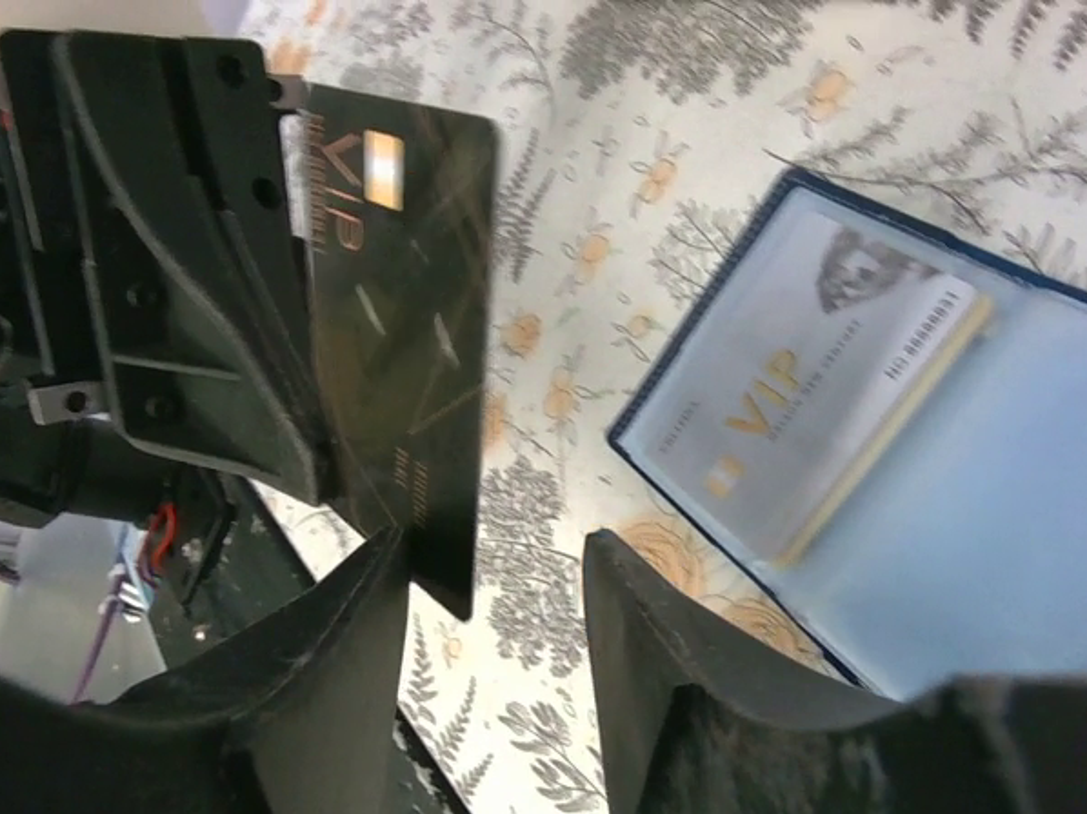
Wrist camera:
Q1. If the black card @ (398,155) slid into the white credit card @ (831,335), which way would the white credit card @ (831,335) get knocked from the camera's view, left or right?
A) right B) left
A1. A

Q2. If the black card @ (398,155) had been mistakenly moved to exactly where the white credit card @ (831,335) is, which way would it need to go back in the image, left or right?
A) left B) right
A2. A

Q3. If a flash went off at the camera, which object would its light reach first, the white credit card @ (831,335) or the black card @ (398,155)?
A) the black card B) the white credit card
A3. A

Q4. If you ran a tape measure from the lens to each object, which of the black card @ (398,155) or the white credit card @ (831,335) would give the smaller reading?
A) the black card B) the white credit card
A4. A

